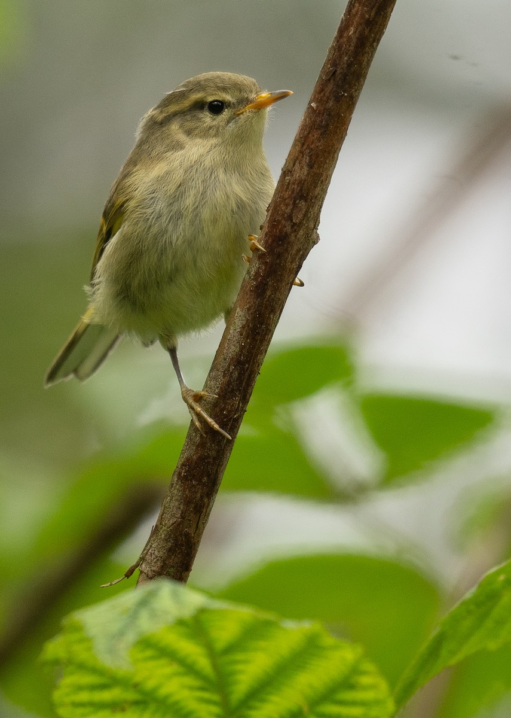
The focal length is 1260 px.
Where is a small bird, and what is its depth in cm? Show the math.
Position in the image: (177, 225)
Endpoints: (85, 377), (240, 75)
Apparent size = sqrt((240 - 85)^2 + (377 - 75)^2) = 339 px
Actual size ≈ 8.8 cm
Depth = focal length * actual size / apparent size = 1260 * 8.8 / 339 = 32.7 cm
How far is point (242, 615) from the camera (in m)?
0.156
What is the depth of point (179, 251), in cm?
31.4
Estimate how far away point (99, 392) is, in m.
0.256
